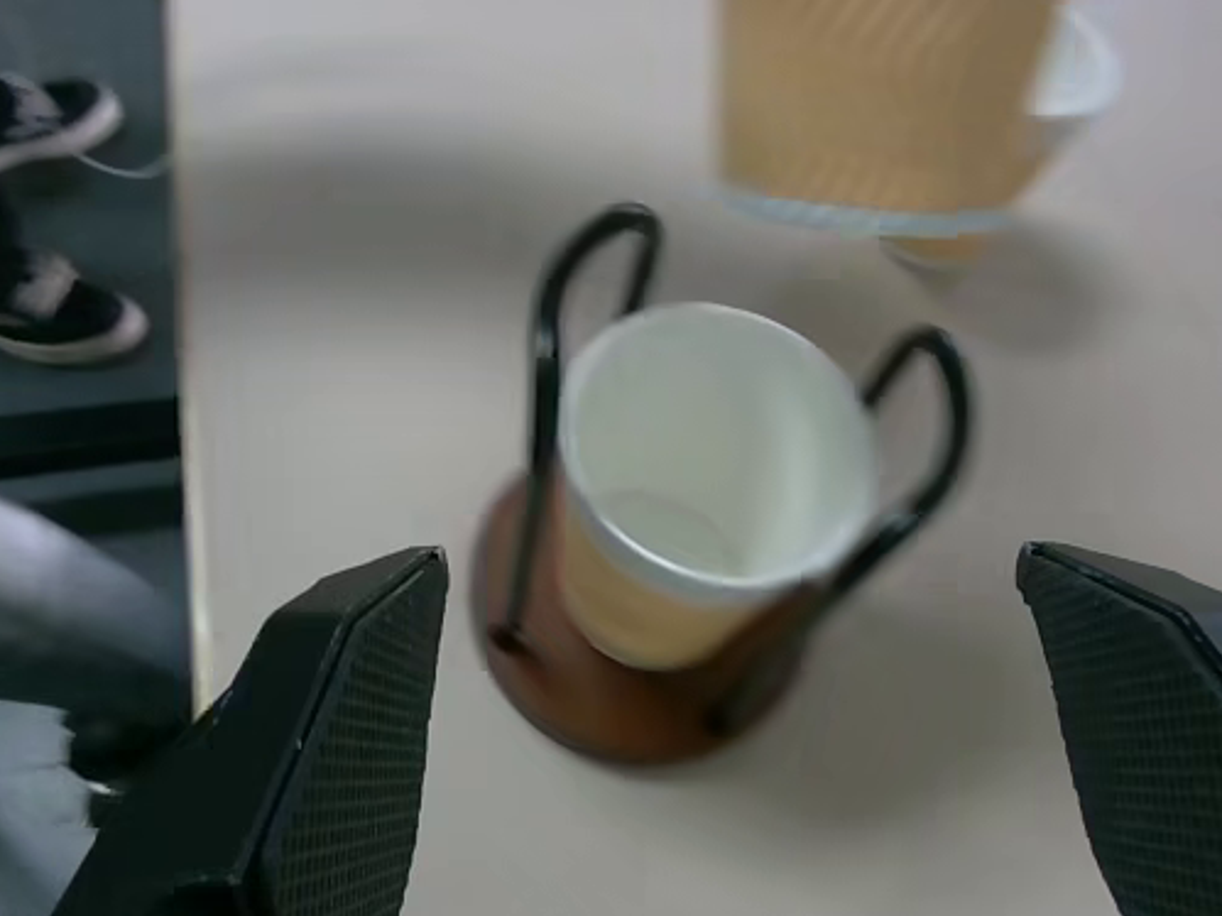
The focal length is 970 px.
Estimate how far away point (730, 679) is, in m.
0.28
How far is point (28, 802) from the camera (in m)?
0.93
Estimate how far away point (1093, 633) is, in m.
0.09
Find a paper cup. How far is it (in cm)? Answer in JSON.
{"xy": [711, 437], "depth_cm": 26.8}
